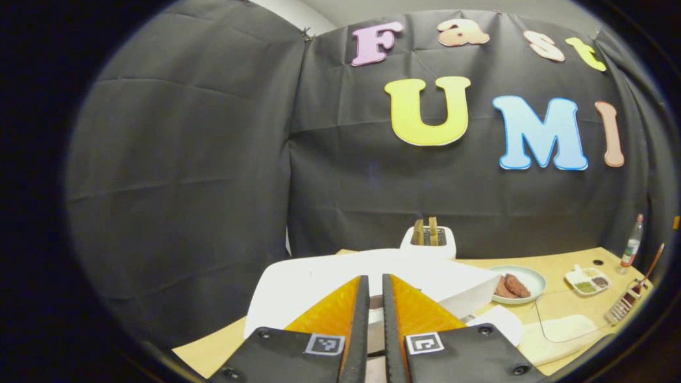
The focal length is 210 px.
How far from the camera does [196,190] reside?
0.644 m

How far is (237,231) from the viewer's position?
79.1cm

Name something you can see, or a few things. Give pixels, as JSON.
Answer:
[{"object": "closed white rice cooker", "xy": [318, 279]}]

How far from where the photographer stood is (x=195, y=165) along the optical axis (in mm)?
632

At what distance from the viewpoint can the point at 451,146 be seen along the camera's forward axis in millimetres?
645

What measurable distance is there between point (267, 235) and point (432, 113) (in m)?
0.917

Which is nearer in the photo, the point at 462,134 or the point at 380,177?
the point at 462,134

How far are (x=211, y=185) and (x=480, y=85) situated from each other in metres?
1.112

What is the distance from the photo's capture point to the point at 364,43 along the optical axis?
0.794 meters

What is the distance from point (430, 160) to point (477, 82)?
0.411 meters

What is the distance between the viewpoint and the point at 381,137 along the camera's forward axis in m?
0.776

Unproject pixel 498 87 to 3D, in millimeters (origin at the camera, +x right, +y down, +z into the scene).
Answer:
(567, -447, 504)

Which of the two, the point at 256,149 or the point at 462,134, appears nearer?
the point at 462,134

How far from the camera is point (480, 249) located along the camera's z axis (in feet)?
2.081

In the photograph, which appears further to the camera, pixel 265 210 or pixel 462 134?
pixel 265 210

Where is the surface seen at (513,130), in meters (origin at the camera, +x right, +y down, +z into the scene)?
(0.590, -0.246, 0.501)

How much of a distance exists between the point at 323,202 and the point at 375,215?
9.95 inches

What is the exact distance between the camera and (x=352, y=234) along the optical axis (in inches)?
35.37
